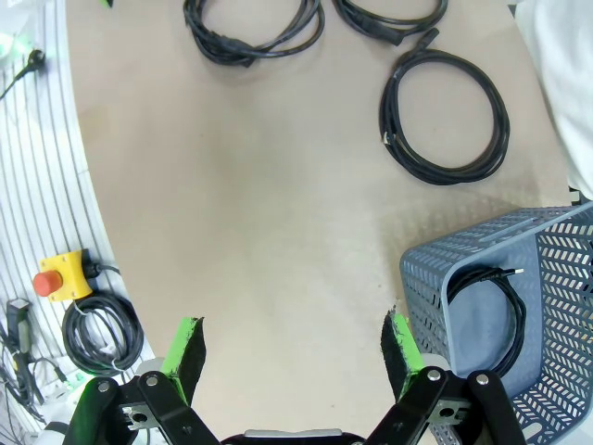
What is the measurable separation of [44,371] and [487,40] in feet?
3.064

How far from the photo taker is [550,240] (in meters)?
0.334

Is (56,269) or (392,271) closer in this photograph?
(392,271)

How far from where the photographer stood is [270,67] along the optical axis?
1.095 feet

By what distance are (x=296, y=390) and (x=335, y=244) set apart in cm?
18.4

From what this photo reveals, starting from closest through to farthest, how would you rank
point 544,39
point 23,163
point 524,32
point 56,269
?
1. point 544,39
2. point 524,32
3. point 56,269
4. point 23,163

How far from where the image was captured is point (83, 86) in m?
0.324

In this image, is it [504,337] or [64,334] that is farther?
[64,334]

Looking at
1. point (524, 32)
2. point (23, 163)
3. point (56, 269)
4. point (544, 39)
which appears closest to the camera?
point (544, 39)

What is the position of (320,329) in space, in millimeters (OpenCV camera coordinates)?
(27, 112, 365)

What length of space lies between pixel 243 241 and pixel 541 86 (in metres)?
0.453

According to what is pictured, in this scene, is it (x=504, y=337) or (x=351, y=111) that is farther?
(x=504, y=337)

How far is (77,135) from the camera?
46.2cm

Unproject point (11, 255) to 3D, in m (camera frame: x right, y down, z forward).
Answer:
(-0.548, 0.050, 0.476)

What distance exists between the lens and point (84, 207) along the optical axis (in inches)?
18.77

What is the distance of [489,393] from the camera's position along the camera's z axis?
79 millimetres

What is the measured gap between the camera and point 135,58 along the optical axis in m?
0.324

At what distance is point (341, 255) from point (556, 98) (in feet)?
1.212

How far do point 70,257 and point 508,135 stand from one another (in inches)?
25.09

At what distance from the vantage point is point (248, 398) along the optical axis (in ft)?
1.214

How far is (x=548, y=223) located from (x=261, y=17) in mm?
363

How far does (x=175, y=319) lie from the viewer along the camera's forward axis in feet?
1.170

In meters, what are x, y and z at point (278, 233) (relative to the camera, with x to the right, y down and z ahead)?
(-0.018, 0.004, 0.352)
